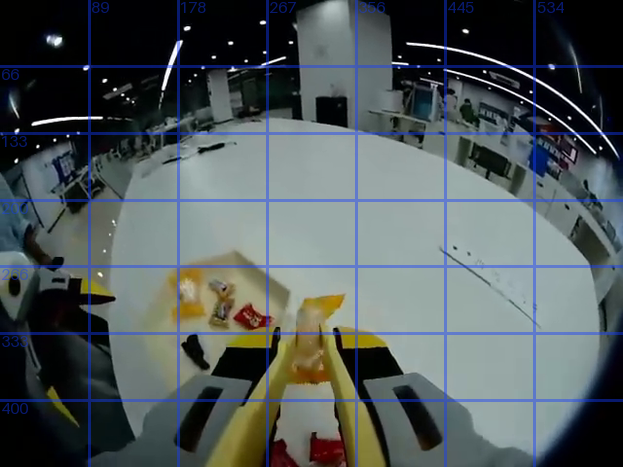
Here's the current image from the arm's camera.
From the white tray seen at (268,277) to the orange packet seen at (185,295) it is twelve centimetres.
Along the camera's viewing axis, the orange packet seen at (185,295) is twenty-four centimetres out.
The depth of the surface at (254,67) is three hundred ninety-eight centimetres.
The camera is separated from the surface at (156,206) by fifty centimetres.
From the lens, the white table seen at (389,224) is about thirty-eight centimetres away.
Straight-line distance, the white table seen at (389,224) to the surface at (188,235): forty-two centimetres.
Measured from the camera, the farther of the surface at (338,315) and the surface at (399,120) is the surface at (399,120).
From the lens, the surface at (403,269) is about thirty centimetres away.
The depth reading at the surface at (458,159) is one hundred sixty-nine centimetres.
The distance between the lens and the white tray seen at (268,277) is twenty-six centimetres.
